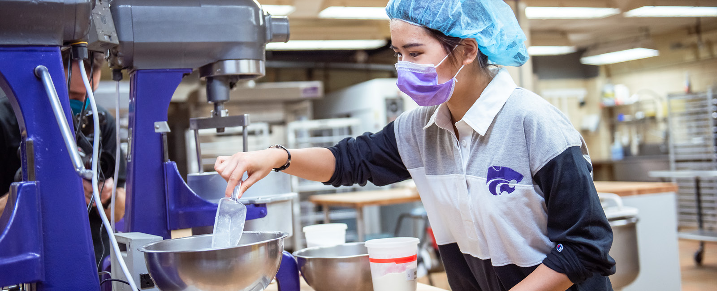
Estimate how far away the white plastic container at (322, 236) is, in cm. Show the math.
Edges: (302, 231), (347, 227)
True size ≈ 11.5 cm
Size in pixels = √((347 - 302)² + (231 - 227)²) = 45 px
Focal length ≈ 550 px
Depth = focal length × true size / size in pixels = 550 × 11.5 / 45 = 140.6 cm
